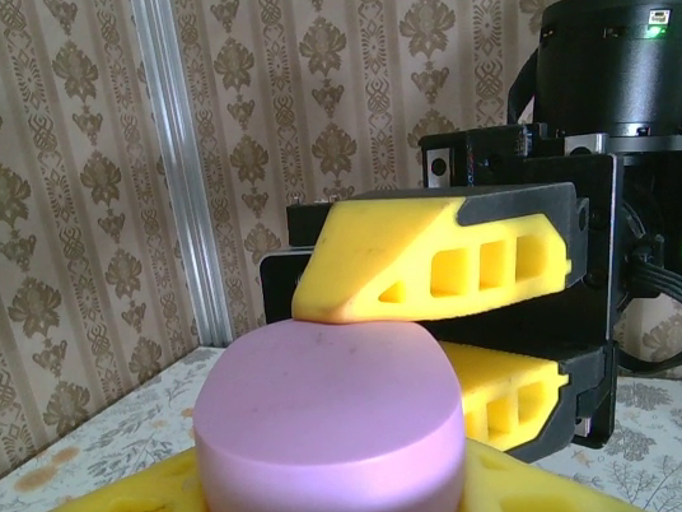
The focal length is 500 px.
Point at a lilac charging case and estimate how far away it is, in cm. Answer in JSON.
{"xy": [331, 434], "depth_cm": 6.3}
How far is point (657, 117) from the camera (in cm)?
18.2
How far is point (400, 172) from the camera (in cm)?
67.3
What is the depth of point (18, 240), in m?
0.568
